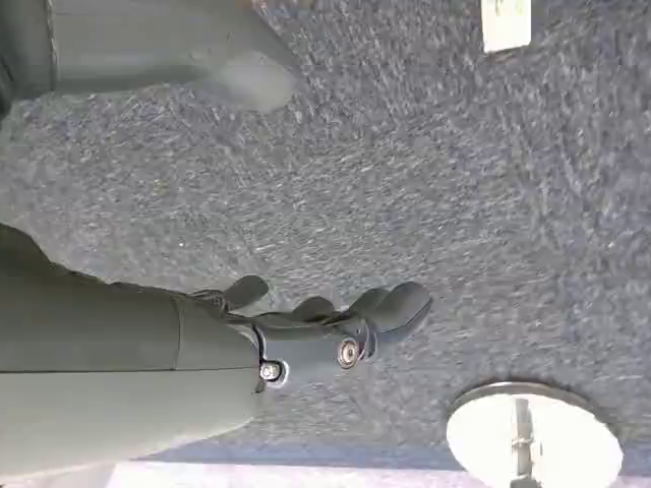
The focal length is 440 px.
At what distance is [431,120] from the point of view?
67.4 cm

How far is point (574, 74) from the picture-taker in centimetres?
58.9

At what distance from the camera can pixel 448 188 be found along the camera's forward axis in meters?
0.723

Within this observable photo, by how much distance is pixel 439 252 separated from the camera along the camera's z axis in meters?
0.789

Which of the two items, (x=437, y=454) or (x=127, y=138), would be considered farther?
(x=437, y=454)

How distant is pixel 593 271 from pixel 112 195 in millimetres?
960

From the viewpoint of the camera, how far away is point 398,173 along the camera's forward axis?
2.411 feet

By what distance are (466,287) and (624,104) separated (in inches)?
14.52

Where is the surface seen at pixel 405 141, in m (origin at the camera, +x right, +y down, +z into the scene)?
(0.126, -0.162, 0.704)

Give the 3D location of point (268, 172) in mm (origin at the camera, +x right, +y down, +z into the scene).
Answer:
(-107, -133, 812)

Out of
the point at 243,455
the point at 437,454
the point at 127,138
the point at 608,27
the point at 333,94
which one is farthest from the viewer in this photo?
the point at 243,455

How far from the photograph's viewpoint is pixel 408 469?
1.157 metres

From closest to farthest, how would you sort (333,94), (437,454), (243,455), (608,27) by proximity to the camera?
1. (608,27)
2. (333,94)
3. (437,454)
4. (243,455)

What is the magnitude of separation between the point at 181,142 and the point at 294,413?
0.766 meters

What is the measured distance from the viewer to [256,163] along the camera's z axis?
2.660 feet

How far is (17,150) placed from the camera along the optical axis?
996 millimetres

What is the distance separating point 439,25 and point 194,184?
0.534m

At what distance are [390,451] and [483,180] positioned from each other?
0.784 metres

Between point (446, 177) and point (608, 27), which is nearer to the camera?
point (608, 27)

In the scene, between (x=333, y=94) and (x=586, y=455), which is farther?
(x=586, y=455)

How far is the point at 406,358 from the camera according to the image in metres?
0.949

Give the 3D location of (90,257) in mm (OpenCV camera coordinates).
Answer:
(-612, 36, 1116)

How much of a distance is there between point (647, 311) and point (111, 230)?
3.588ft
